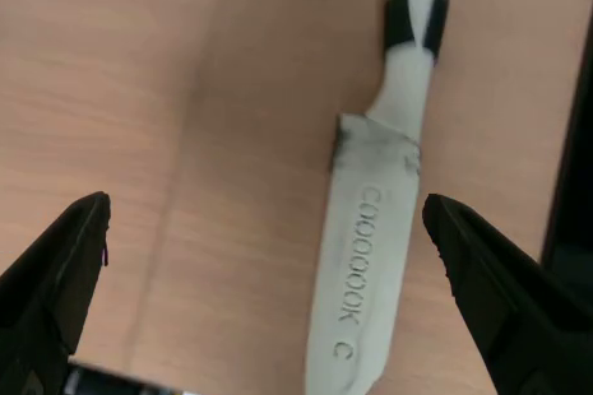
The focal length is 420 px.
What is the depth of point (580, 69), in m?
0.239
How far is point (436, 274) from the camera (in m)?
0.236
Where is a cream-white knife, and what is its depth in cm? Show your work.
Location: (362, 292)
Endpoints: (328, 201), (414, 214)
Size in pixels = sqrt((414 - 328)^2 + (214 - 201)^2) = 87 px
Actual size ≈ 4.7 cm
Depth = focal length * actual size / size in pixels = 420 * 4.7 / 87 = 22.7 cm
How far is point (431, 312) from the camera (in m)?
0.235
